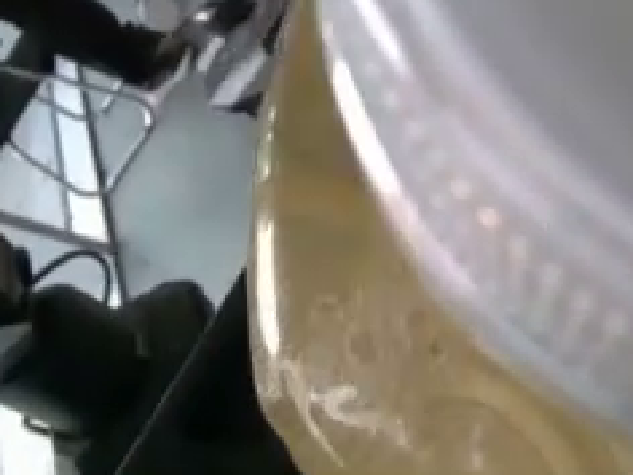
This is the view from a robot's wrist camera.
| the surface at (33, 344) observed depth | 56.6 cm |
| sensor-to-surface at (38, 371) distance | 57.0 cm |
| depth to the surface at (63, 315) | 57.9 cm |
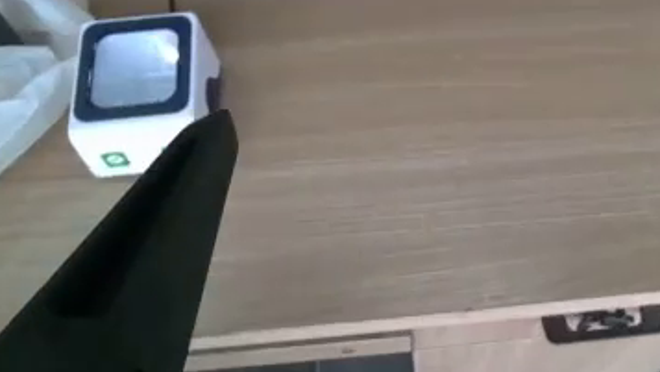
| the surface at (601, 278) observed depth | 42.3 cm |
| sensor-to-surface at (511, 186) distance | 45.6 cm |
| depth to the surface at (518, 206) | 45.0 cm |
